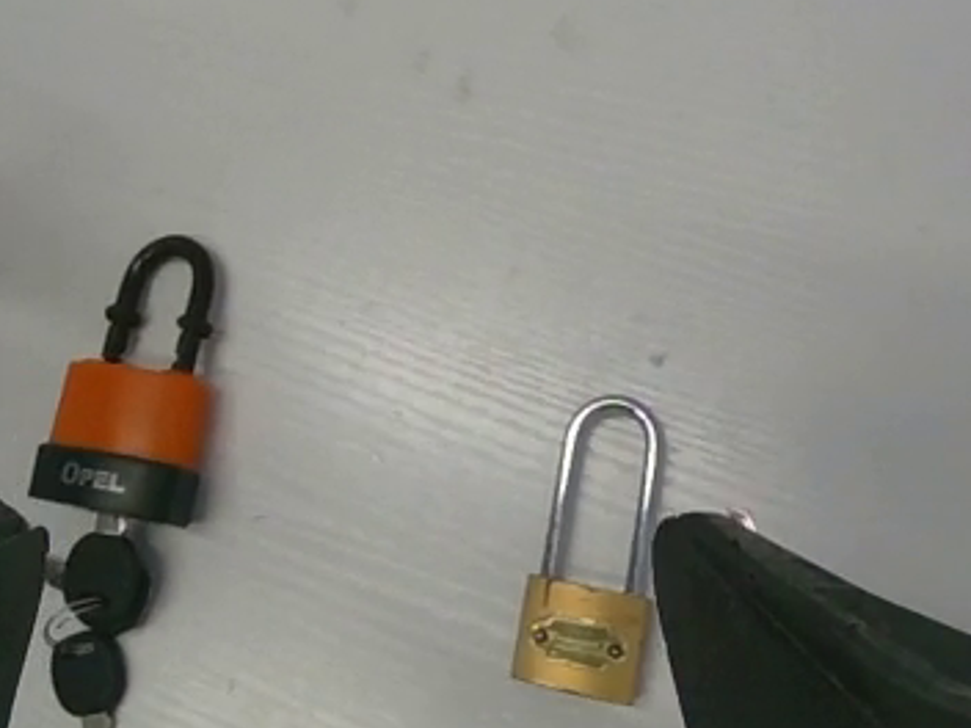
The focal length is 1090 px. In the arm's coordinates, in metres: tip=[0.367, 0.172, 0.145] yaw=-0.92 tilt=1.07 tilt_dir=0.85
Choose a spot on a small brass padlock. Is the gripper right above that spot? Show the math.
Small brass padlock: pixel (580, 638)
Going straight down, the gripper lands at: (535, 548)
Error right in the image ≈ 0.012 m
Error up in the image ≈ -0.022 m
Image right, in the arm's axes = (cos(yaw), sin(yaw)) = (cos(-0.92), sin(-0.92)) = (0.606, -0.796)
Image up, in the arm's axes = (-sin(yaw), cos(yaw)) = (0.796, 0.606)
Move = error right × image right + error up × image up = 0.012 × (0.606, -0.796) + (-0.022) × (0.796, 0.606) = (-0.010, -0.023) m
Goal = tip + move = (0.367, 0.172) + (-0.010, -0.023) = (0.357, 0.149) m
Length of the move = √((-0.010)² + (-0.023)²) = 0.025 m
Lined up (within 0.02 m)? 0.025 ≥ 0.02, so no
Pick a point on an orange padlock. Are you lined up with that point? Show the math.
Orange padlock: pixel (122, 453)
Going straight down, the gripper lands at: (535, 548)
Error right in the image ≈ -0.109 m
Error up in the image ≈ 0.025 m
Image right, in the arm's axes = (cos(yaw), sin(yaw)) = (cos(-0.92), sin(-0.92)) = (0.606, -0.796)
Image up, in the arm's axes = (-sin(yaw), cos(yaw)) = (0.796, 0.606)
Move = error right × image right + error up × image up = -0.109 × (0.606, -0.796) + 0.025 × (0.796, 0.606) = (-0.046, 0.102) m
Goal = tip + move = (0.367, 0.172) + (-0.046, 0.102) = (0.321, 0.274) m
Length of the move = √((-0.046)² + 0.102²) = 0.112 m
Lined up (within 0.02 m)? 0.112 ≥ 0.02, so no
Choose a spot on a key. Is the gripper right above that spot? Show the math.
Key: pixel (108, 583)
Going straight down, the gripper lands at: (535, 548)
Error right in the image ≈ -0.116 m
Error up in the image ≈ -0.009 m
Image right, in the arm's axes = (cos(yaw), sin(yaw)) = (cos(-0.92), sin(-0.92)) = (0.606, -0.796)
Image up, in the arm's axes = (-sin(yaw), cos(yaw)) = (0.796, 0.606)
Move = error right × image right + error up × image up = -0.116 × (0.606, -0.796) + (-0.009) × (0.796, 0.606) = (-0.077, 0.087) m
Goal = tip + move = (0.367, 0.172) + (-0.077, 0.087) = (0.290, 0.259) m
Length of the move = √((-0.077)² + 0.087²) = 0.116 m
Lined up (within 0.02 m)? 0.116 ≥ 0.02, so no
